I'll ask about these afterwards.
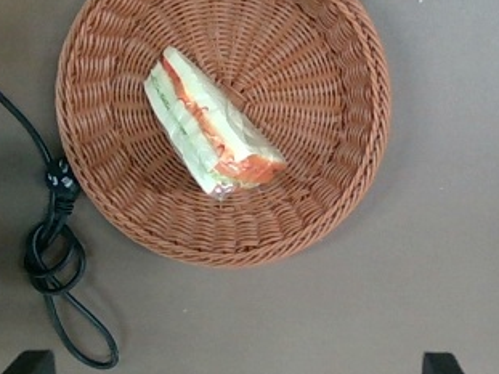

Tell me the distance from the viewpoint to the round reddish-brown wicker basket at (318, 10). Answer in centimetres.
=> 53.8 cm
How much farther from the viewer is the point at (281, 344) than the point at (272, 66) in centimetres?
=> 9.0 cm
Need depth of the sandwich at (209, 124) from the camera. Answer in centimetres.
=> 50.0 cm
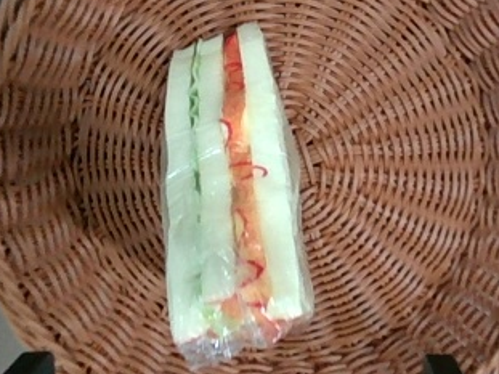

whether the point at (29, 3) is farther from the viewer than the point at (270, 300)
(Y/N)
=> Y
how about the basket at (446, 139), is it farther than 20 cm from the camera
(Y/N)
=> Y
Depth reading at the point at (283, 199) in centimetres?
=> 24.2 cm
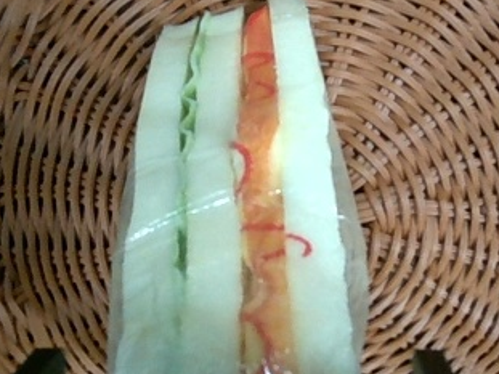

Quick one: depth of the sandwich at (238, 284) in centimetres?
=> 13.1 cm
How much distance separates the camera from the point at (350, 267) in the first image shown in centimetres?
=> 62.7 cm
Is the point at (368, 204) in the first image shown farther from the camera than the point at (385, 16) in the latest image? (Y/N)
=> Y
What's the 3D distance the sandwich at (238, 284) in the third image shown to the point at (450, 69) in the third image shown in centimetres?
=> 11.2 cm
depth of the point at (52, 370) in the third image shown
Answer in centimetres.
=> 14.6 cm
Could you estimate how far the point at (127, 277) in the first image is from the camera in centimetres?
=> 64.9 cm
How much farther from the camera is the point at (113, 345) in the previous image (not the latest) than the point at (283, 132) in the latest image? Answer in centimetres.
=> 17.3 cm
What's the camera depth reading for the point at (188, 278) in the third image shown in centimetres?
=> 13.4 cm
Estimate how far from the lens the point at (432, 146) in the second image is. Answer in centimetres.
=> 31.1 cm
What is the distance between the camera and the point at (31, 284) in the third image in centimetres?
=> 22.2 cm
